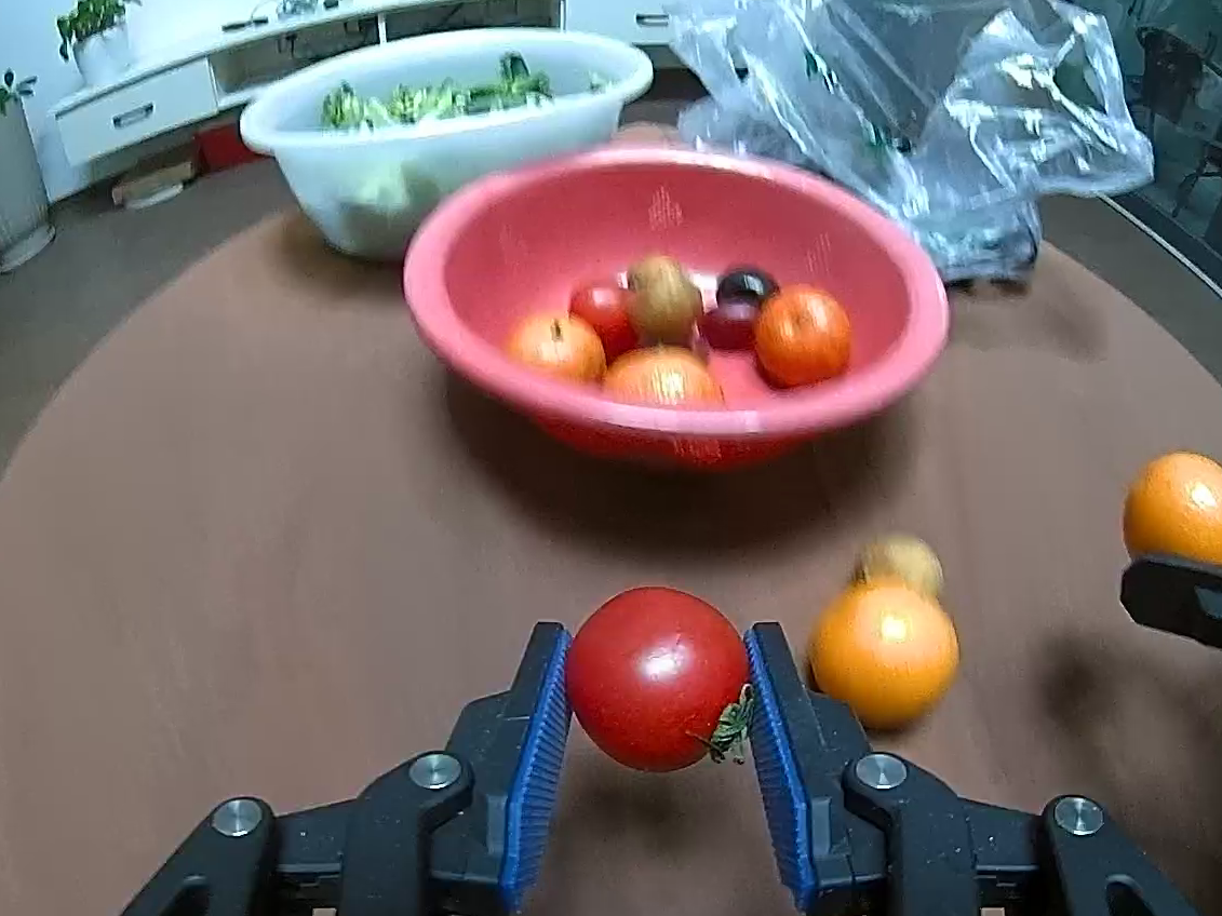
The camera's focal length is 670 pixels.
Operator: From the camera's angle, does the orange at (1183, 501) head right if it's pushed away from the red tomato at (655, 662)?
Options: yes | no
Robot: yes
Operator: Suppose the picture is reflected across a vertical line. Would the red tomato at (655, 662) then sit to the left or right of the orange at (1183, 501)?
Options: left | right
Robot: right
